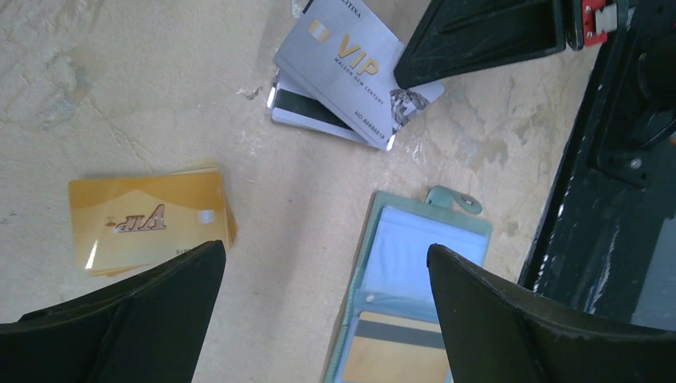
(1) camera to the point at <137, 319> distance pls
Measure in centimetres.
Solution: 8.4 centimetres
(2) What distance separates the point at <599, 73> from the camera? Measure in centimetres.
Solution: 29.9 centimetres
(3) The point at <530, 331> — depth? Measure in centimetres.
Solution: 6.9 centimetres
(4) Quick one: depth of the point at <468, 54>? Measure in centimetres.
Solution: 17.2 centimetres
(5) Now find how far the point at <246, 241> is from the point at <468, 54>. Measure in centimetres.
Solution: 17.7 centimetres
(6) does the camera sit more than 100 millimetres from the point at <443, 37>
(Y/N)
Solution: Y
